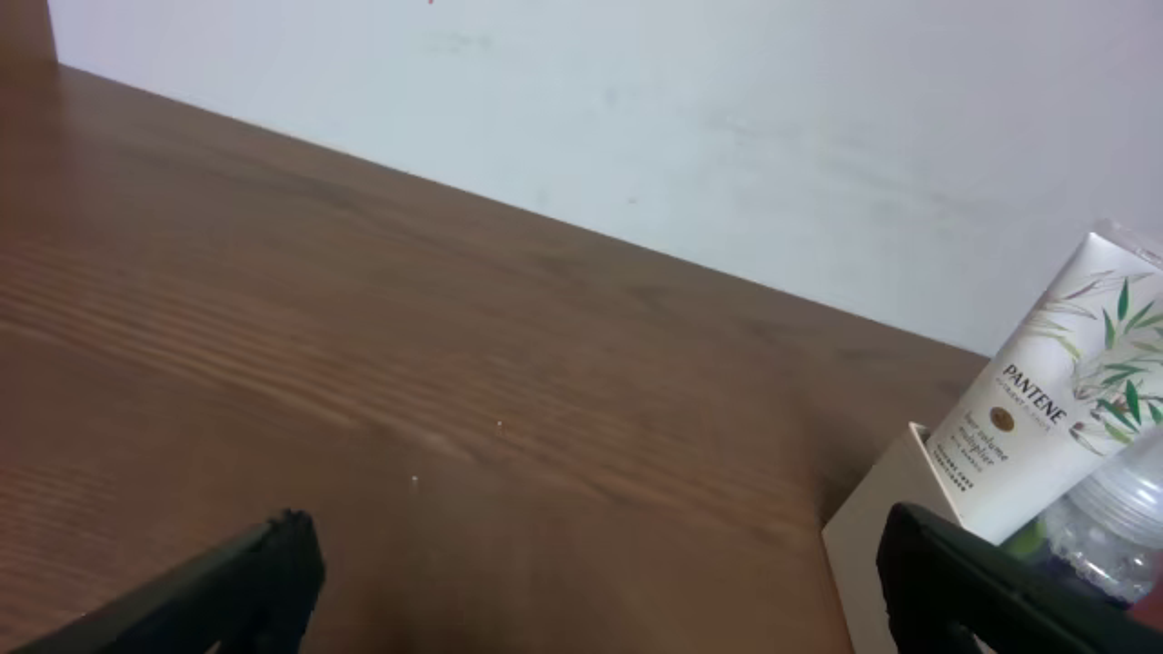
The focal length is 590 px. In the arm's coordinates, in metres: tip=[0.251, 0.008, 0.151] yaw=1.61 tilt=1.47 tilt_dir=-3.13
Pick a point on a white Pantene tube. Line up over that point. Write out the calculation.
White Pantene tube: at (1045, 393)
Going straight down, the gripper lands: below the picture
Error right in the picture ≈ 0.207 m
Error up in the picture ≈ 0.133 m
Picture right, in the arm's axes = (cos(yaw), sin(yaw)) = (cos(1.61), sin(1.61)) = (-0.039, 0.999)
Picture up, in the arm's axes = (-sin(yaw), cos(yaw)) = (-0.999, -0.039)
Move = error right · picture right + error up · picture up = 0.207 · (-0.039, 0.999) + 0.133 · (-0.999, -0.039) = (-0.141, 0.202) m
Goal = tip + move = (0.251, 0.008) + (-0.141, 0.202) = (0.110, 0.210) m
Length of the move = √((-0.141)² + 0.202²) = 0.246 m
Lined up before moving (within 0.02 m)? 0.246 ≥ 0.02, so no
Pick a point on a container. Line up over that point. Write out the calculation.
Container: at (862, 529)
Going straight down, the gripper lands: below the picture
Error right in the picture ≈ 0.196 m
Error up in the picture ≈ 0.147 m
Picture right, in the arm's axes = (cos(yaw), sin(yaw)) = (cos(1.61), sin(1.61)) = (-0.039, 0.999)
Picture up, in the arm's axes = (-sin(yaw), cos(yaw)) = (-0.999, -0.039)
Move = error right · picture right + error up · picture up = 0.196 · (-0.039, 0.999) + 0.147 · (-0.999, -0.039) = (-0.154, 0.190) m
Goal = tip + move = (0.251, 0.008) + (-0.154, 0.190) = (0.097, 0.198) m
Length of the move = √((-0.154)² + 0.190²) = 0.245 m
Lined up before moving (within 0.02 m)? 0.245 ≥ 0.02, so no
